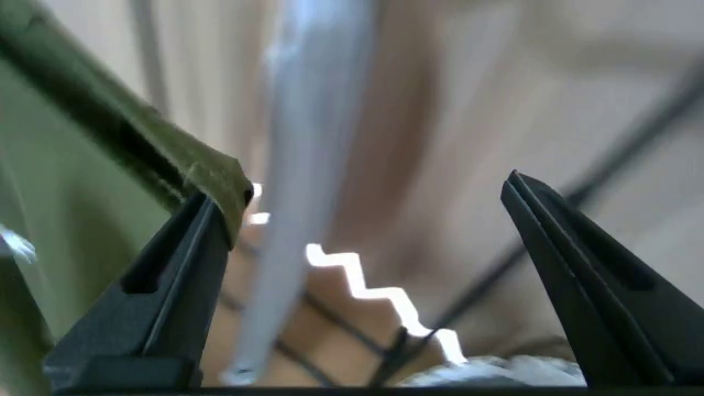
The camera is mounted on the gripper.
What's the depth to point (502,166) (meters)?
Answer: 0.653 meters.
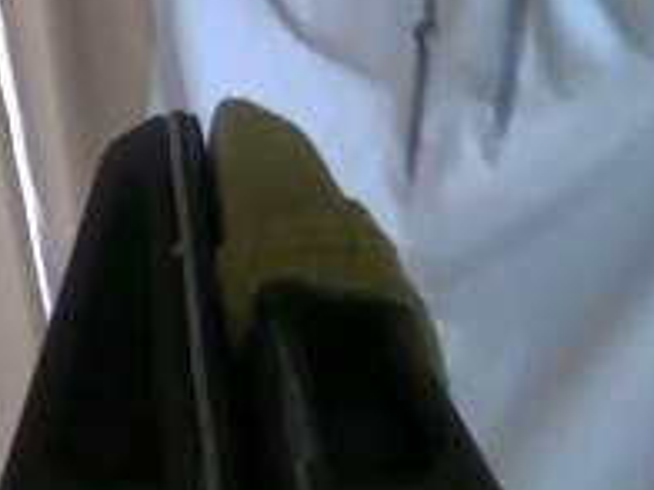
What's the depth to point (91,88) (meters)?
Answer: 0.866 meters.
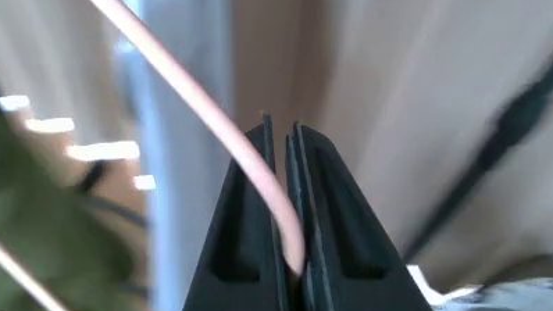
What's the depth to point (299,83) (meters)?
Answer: 0.791 meters.
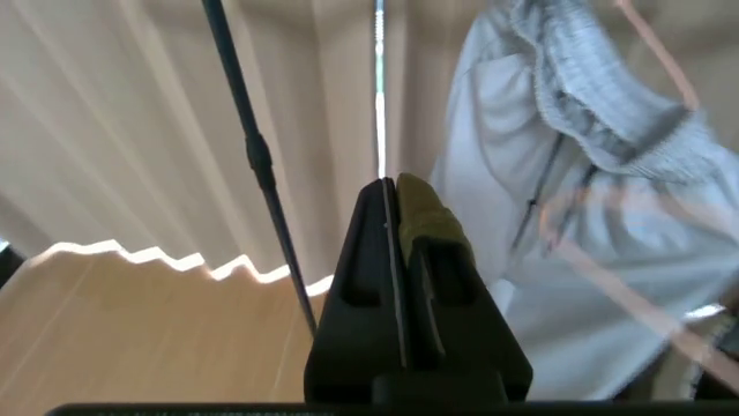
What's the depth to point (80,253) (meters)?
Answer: 1.493 meters.
